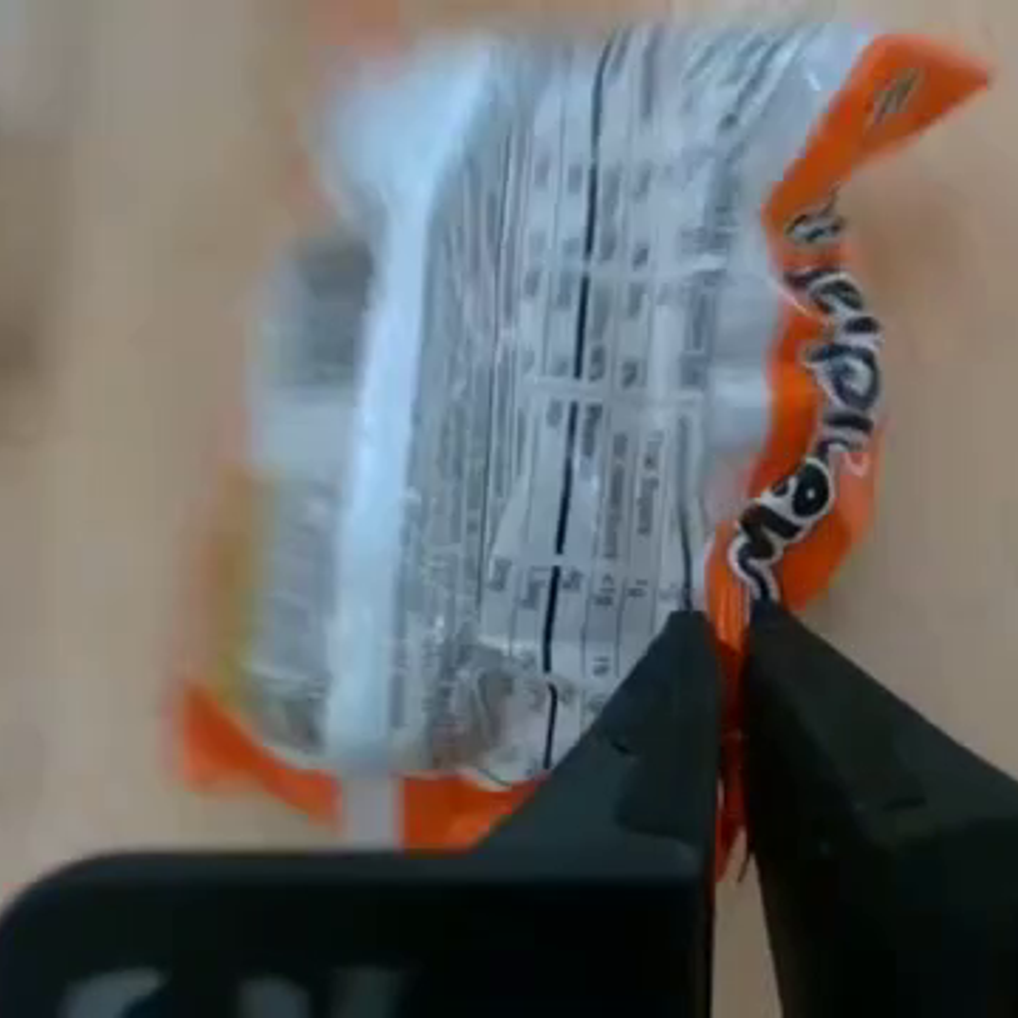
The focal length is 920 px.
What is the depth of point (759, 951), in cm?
13.2
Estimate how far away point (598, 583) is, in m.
0.118
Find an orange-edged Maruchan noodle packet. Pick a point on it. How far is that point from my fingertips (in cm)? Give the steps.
Where the fingertips would meet: pixel (711, 666), depth ~ 10.9 cm
Orange-edged Maruchan noodle packet: pixel (558, 448), depth ~ 12.0 cm
Forward = object depth - fingertip depth = 12.0 - 10.9 = 1.1 cm
Right of the fingertips ~ -1.9 cm
Down from the fingertips ~ -2.7 cm
Straight-line distance = sqrt(forward**2 + right**2 + down**2) = sqrt(1.1**2 + (-1.9)**2 + (-2.7)**2) = 3.5 cm
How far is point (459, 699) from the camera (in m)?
0.120
